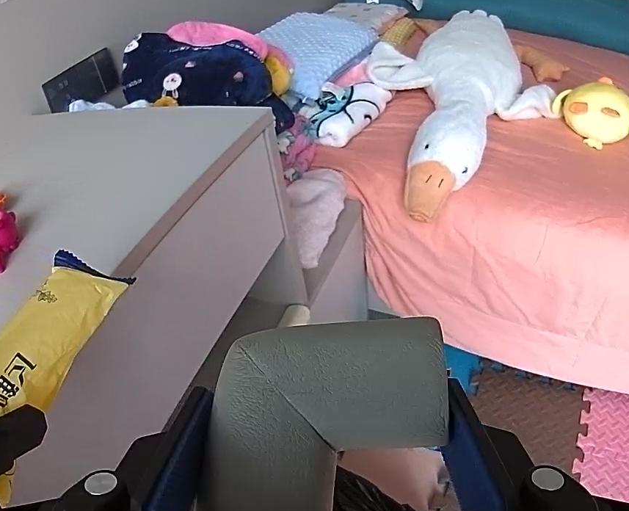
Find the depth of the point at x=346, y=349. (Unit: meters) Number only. 0.106
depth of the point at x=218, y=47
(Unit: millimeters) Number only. 718
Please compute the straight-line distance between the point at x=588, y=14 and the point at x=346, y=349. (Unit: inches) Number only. 76.6
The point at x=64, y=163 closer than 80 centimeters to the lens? Yes
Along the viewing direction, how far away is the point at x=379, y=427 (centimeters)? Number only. 9.8
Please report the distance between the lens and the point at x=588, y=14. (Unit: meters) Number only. 1.373
